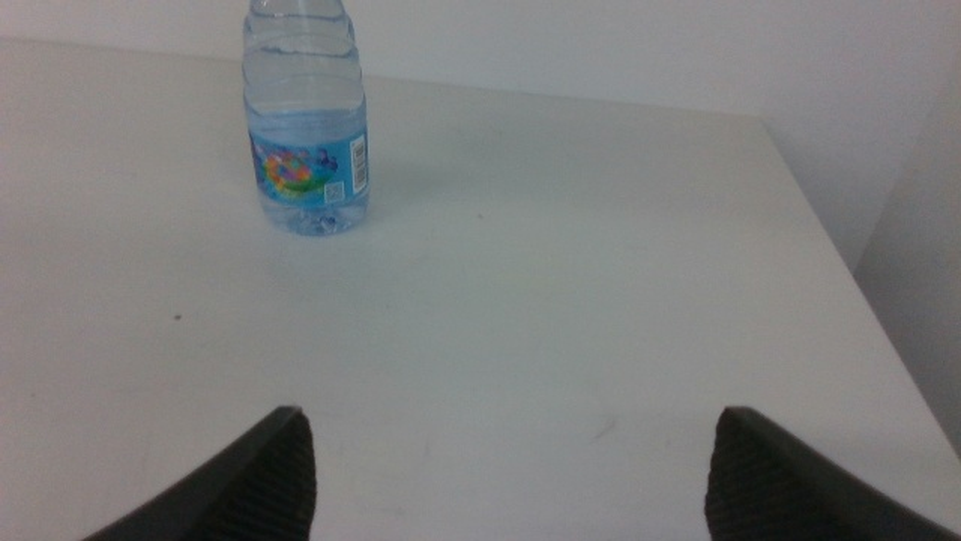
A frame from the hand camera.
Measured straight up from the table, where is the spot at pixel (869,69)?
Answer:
It's 5.1 centimetres up.
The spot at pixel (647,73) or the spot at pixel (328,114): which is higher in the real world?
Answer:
It's the spot at pixel (328,114).
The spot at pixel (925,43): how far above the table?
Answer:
Its height is 7.7 centimetres.
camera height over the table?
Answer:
The camera is at 23.6 centimetres.
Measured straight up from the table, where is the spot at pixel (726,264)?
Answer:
Its height is 0.0 centimetres.
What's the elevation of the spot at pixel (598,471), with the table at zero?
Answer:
It's 0.0 centimetres up.
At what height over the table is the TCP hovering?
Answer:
The drop is 14.0 centimetres.
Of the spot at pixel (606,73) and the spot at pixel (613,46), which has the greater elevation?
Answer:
It's the spot at pixel (613,46).
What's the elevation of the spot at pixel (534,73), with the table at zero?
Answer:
Its height is 1.7 centimetres.
